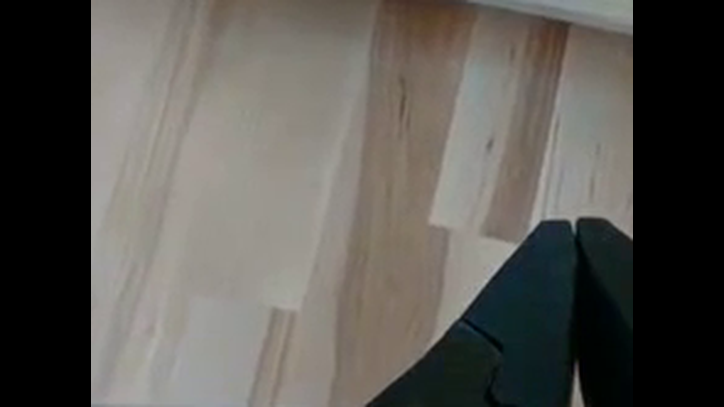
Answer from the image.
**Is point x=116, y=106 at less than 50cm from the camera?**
yes

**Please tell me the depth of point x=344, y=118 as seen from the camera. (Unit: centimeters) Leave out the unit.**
35.7

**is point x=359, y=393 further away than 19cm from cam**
yes

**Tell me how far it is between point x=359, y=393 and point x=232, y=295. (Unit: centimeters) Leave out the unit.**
6.7

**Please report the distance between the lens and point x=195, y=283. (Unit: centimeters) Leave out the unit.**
35.4

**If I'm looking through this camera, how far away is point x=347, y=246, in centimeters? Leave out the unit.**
35.3

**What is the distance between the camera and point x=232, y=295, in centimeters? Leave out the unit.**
35.4

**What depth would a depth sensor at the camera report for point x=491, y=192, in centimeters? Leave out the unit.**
35.2

